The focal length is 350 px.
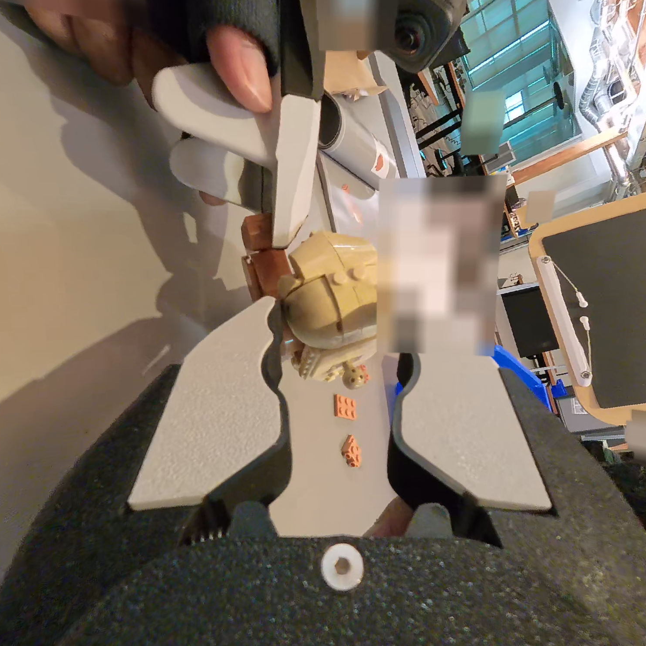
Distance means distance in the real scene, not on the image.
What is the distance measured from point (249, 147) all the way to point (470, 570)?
144 millimetres

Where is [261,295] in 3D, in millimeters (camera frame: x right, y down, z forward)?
(-27, -12, 161)

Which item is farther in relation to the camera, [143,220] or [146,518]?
[143,220]

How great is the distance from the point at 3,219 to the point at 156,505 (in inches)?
5.06

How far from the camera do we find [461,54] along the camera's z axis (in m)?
3.999

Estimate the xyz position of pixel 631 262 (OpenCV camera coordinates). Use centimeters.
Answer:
(47.9, -9.3, 51.8)

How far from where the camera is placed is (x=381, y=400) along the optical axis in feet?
1.033

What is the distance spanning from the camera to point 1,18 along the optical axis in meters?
0.151

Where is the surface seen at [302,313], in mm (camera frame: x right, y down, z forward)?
(-7, -3, 131)

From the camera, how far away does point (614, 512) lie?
5.8 cm

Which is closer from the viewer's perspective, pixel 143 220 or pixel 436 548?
pixel 436 548

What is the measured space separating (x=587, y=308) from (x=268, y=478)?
62.4cm

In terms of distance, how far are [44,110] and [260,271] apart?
11.0 cm

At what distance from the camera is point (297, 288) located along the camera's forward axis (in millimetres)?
132

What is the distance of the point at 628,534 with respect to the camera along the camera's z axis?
0.055m

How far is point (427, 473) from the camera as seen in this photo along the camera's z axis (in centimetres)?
6.6

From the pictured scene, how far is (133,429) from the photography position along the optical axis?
0.076 metres

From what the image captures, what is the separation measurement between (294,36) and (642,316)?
24.26 inches

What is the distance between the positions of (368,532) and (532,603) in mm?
203

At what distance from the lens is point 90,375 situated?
0.138m
